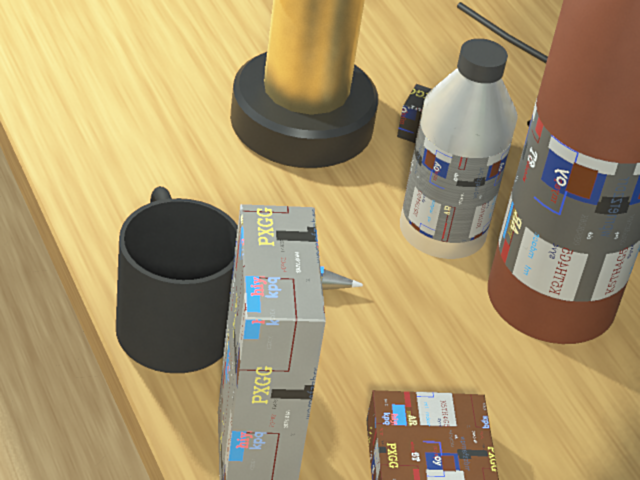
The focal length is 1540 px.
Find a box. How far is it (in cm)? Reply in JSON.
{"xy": [270, 344], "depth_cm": 76.7}
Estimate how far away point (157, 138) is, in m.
1.107
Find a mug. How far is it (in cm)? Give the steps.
Position in the image: (171, 308)
Endpoints: (163, 372), (182, 198)
Apparent span = sqrt((182 - 163)^2 + (372 - 198)^2) = 175 px
Physical span ≈ 10.7 cm
Distance = focal length * physical span / apparent span = 1540 * 10.7 / 175 = 94.2 cm
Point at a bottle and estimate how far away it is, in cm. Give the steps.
Position in the image: (460, 155)
Endpoints: (417, 137), (506, 159)
Apparent span = sqrt((506 - 417)^2 + (159 - 137)^2) = 92 px
Physical span ≈ 6.0 cm
Distance = focal length * physical span / apparent span = 1540 * 6.0 / 92 = 100.4 cm
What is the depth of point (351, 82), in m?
1.124
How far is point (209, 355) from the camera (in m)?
0.947
